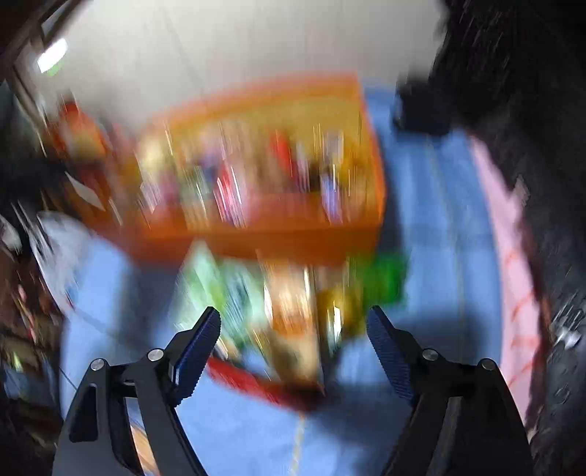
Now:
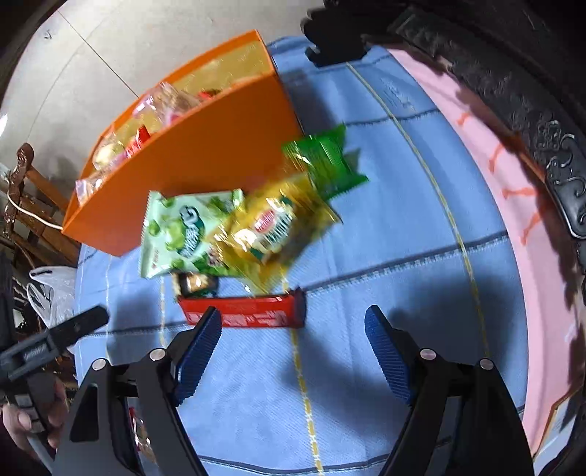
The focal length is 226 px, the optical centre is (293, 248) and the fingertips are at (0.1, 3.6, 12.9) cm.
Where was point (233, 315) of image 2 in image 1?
[253, 384]
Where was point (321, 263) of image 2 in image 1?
[345, 369]
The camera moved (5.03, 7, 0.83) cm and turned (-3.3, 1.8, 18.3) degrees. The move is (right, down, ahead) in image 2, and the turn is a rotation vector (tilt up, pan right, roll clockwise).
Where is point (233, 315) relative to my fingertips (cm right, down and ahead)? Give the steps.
Same point in image 1: (253, 384)
Lens distortion: too large to triangulate
Estimated depth ≈ 17.5 cm
Right of the camera ≈ -4.9 cm
Down from the camera ≈ 5.5 cm
From the fingertips = (right, down, depth) - fingertips = (-4.9, 5.5, 17.5) - (0.1, 3.6, 12.9) = (-5.0, 1.9, 4.6) cm
Between the fingers? no
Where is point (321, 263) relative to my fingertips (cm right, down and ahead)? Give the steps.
Same point in image 1: (345, 369)
Lens distortion: too large to triangulate
Estimated depth ≈ 18.6 cm
Right of the camera = (x - centre x) · depth / focal length = (321 - 293) · 18.6 / 226 = 2.3 cm
Down from the camera = (y - centre y) · depth / focal length = (263 - 248) · 18.6 / 226 = 1.2 cm
From the fingertips = (right, down, depth) - fingertips = (2.3, 1.2, 18.6) - (0.1, 3.6, 12.9) = (2.2, -2.4, 5.7) cm
Between the fingers? no
